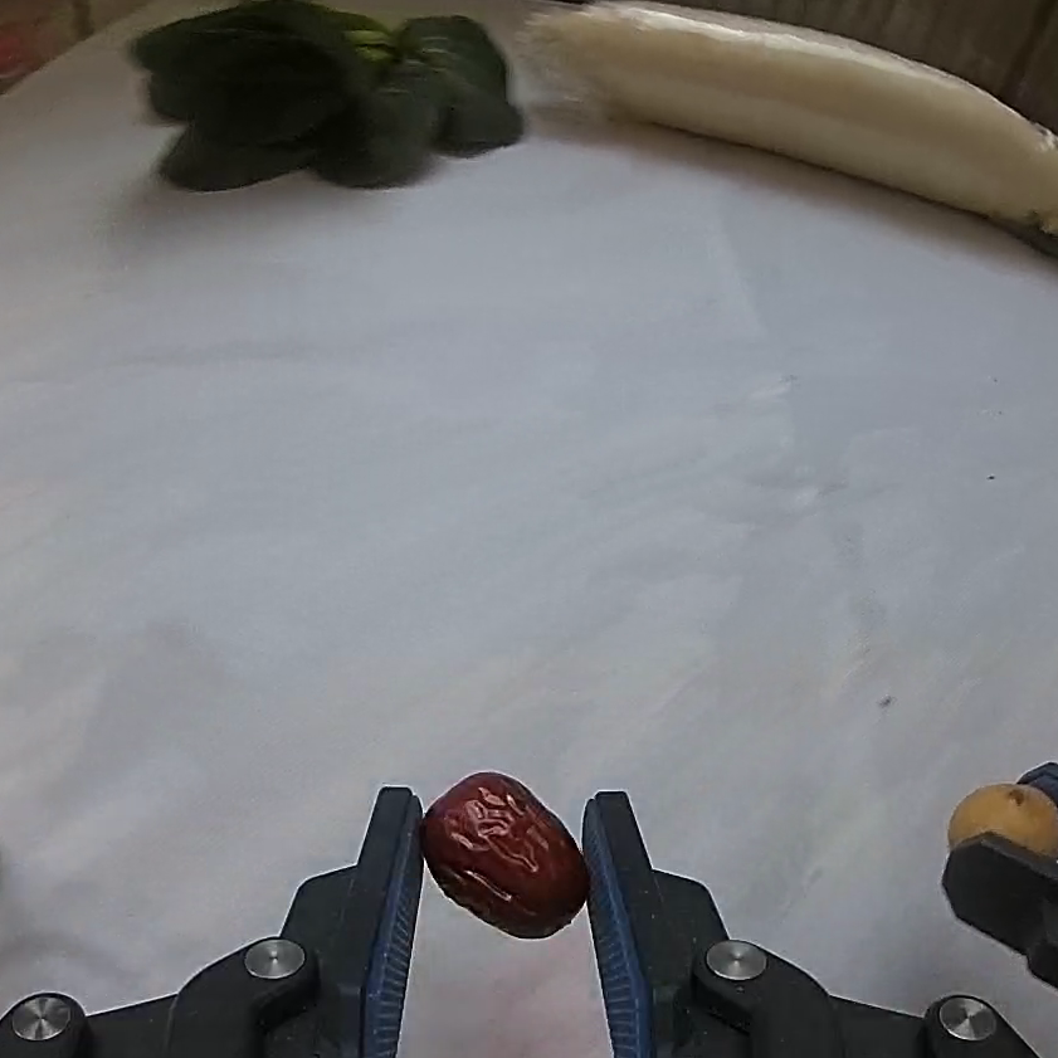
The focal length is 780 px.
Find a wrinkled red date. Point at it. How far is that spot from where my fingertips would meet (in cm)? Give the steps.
Where the fingertips would meet: at (497, 835), depth ≈ 13.1 cm
Wrinkled red date: at (505, 858), depth ≈ 11.0 cm
Forward = object depth - fingertip depth = 11.0 - 13.1 = -2.1 cm
Right of the fingertips ≈ 0.1 cm
Down from the fingertips ≈ -0.2 cm
Distance = √(forward² + right² + down²) = √((-2.1)² + 0.1² + (-0.2)²) = 2.1 cm
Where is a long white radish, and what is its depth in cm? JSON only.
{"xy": [819, 97], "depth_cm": 26.2}
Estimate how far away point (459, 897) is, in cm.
11.3
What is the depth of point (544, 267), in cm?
24.8
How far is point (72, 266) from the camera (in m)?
0.244
